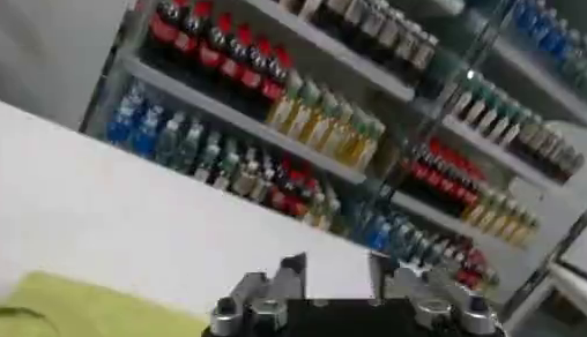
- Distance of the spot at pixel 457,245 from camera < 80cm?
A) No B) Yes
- A) No
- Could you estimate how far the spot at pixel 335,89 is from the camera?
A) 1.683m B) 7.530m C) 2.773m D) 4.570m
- A) 1.683m
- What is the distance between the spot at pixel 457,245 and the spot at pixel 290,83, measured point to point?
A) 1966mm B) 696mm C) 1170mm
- C) 1170mm
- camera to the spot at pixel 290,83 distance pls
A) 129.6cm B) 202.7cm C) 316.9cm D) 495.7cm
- A) 129.6cm
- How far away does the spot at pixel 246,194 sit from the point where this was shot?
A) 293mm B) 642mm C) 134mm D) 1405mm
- D) 1405mm
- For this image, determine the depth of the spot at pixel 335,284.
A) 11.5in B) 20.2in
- B) 20.2in
